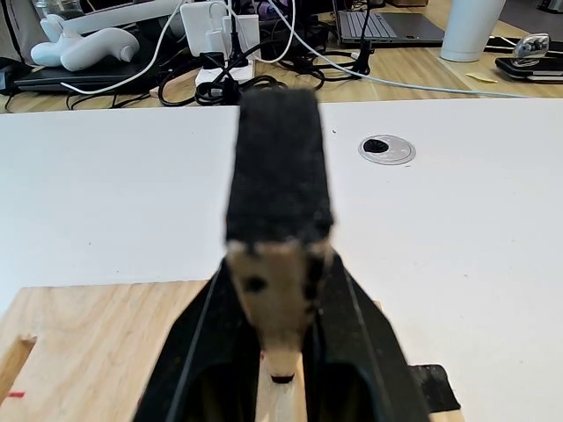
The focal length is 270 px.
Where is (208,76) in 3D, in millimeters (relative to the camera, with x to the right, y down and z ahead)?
(-115, -243, 428)

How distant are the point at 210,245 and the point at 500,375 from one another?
0.193 m

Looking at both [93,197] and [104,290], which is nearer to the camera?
[104,290]

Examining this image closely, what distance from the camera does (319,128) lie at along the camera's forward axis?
50 mm

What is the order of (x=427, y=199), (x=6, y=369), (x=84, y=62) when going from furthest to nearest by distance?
1. (x=84, y=62)
2. (x=427, y=199)
3. (x=6, y=369)

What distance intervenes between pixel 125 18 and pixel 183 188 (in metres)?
0.462

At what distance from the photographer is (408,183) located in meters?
0.246

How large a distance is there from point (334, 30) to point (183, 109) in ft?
1.693

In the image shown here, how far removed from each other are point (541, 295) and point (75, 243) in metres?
0.336

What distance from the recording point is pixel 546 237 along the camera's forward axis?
0.195 meters

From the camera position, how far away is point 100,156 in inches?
12.10

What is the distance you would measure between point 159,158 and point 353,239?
229mm

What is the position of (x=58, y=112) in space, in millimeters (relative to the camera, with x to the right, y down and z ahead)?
(-340, -178, 407)

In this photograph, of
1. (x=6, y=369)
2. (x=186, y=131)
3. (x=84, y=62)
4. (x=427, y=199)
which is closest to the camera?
(x=6, y=369)

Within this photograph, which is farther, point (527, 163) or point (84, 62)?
point (84, 62)

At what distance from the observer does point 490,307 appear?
162 mm

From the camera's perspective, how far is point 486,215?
214mm

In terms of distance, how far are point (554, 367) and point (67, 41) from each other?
0.740 metres

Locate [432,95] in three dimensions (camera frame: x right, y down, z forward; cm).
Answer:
(22.3, -19.5, 39.3)

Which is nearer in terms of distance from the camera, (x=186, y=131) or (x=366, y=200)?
(x=366, y=200)

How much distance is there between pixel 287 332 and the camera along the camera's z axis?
62mm

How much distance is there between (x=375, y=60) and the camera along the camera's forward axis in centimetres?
51.7

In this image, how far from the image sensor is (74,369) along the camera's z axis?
0.127 metres
